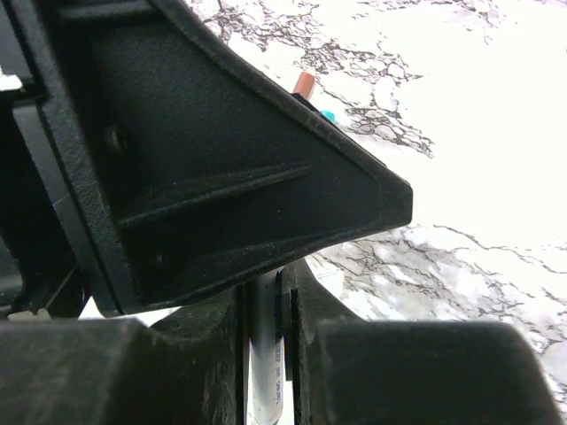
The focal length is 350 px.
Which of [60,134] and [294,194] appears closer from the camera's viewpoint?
[60,134]

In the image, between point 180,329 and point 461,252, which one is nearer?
point 180,329

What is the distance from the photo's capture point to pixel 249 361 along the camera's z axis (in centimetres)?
11.7

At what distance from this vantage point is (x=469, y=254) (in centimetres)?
22.8

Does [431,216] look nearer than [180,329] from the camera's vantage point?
No

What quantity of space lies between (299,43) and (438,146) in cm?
13.0

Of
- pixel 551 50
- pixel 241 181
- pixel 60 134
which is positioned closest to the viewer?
pixel 60 134

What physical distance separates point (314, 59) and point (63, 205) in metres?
0.24

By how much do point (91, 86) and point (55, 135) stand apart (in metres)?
0.01

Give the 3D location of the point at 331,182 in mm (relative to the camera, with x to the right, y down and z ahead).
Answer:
(12, -8, 93)

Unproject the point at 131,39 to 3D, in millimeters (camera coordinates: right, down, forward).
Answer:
(-30, -34, 68)

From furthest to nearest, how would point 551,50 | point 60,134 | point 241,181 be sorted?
1. point 551,50
2. point 241,181
3. point 60,134

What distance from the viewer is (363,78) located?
0.823ft

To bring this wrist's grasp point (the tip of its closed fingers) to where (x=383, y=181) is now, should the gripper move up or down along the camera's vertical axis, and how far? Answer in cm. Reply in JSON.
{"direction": "up", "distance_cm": 2.7}

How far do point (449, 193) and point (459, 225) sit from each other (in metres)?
0.02

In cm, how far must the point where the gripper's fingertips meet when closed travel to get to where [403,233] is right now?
12.7

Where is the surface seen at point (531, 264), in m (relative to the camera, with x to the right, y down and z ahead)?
(0.155, 0.032, 0.217)

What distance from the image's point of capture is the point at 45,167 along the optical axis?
0.06 meters

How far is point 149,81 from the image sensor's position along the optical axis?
7.2cm

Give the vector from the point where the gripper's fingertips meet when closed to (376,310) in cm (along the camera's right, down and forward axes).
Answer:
(7.1, 4.9, 9.6)

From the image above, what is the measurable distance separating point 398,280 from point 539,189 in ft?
0.35

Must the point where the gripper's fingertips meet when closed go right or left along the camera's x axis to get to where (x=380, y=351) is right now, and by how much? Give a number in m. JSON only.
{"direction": "right", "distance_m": 0.016}

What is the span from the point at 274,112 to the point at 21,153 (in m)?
0.05

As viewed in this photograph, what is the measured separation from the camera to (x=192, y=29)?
65mm

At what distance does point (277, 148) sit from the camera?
0.280 feet

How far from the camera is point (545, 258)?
21.5 centimetres

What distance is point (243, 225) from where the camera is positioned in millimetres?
90
